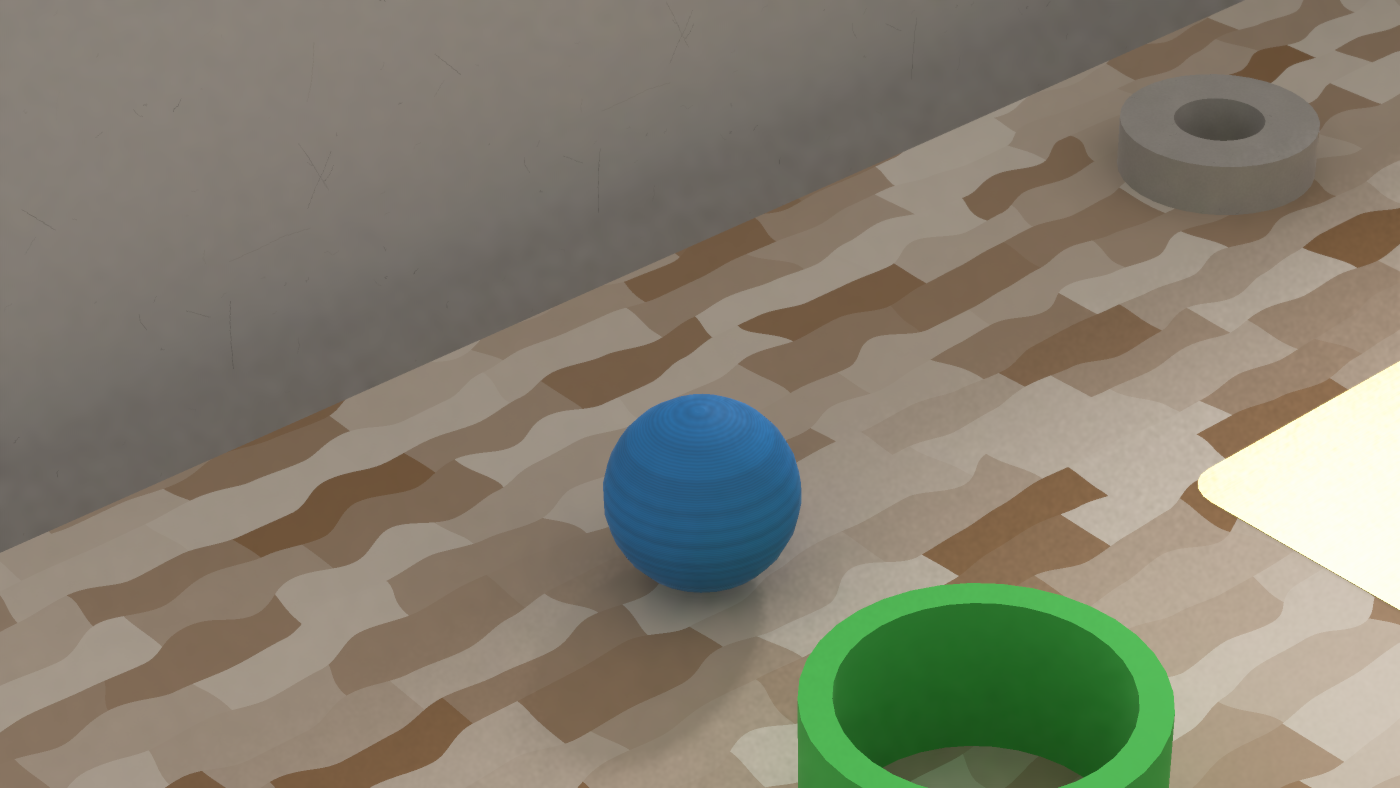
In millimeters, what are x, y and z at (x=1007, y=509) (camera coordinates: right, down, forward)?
(92, 34, 881)

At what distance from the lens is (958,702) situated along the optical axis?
782 millimetres

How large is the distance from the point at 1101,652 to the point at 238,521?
0.909 ft

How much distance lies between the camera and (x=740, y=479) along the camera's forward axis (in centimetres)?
81.7

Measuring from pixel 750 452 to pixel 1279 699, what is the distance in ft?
0.523

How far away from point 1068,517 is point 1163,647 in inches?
2.60

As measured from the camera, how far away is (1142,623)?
2.734 ft

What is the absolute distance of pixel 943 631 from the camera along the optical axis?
768 millimetres

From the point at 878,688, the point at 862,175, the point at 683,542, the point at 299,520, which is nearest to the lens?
the point at 878,688

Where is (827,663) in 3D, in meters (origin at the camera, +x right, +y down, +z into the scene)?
(0.032, 0.068, 0.745)

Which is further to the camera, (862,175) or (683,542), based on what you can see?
(862,175)

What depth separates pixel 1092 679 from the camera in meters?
0.759

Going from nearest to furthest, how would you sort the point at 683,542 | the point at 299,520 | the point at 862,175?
1. the point at 683,542
2. the point at 299,520
3. the point at 862,175

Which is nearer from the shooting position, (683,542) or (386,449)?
(683,542)

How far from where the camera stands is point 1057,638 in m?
0.762

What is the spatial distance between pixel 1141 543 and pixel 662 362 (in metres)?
0.176

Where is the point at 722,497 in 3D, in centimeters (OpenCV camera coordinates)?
(0.6, 2.9, 81.5)

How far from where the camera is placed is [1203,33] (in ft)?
3.748

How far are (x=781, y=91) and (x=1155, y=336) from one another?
21.0cm

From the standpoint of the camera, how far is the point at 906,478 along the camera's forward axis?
896 mm

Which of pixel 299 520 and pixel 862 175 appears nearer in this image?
pixel 299 520

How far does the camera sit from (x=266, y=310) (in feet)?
3.234

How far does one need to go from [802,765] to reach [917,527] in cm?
15.6
